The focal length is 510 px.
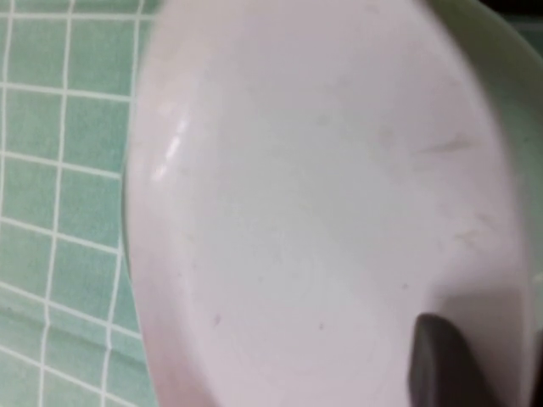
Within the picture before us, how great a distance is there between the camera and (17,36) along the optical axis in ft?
1.063

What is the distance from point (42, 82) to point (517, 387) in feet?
1.001

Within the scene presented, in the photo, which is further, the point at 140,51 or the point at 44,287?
the point at 44,287

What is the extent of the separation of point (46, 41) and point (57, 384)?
21.7cm

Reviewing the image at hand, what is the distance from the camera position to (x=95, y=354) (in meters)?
0.317

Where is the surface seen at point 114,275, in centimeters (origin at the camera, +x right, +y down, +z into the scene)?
(-8.8, 3.9, 30.2)

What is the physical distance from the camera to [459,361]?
0.297 feet

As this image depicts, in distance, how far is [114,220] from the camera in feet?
0.976

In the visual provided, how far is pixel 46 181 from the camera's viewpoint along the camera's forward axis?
323 mm

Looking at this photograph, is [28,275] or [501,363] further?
[28,275]

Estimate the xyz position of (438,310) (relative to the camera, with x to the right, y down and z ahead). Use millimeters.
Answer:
(46, 27, 136)

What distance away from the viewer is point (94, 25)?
0.965 feet

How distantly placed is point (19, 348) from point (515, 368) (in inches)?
13.09

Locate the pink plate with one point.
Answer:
(321,213)

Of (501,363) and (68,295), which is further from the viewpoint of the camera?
(68,295)

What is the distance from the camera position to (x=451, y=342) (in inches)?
3.84

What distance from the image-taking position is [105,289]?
0.307 m

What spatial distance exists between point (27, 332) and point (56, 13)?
205 millimetres
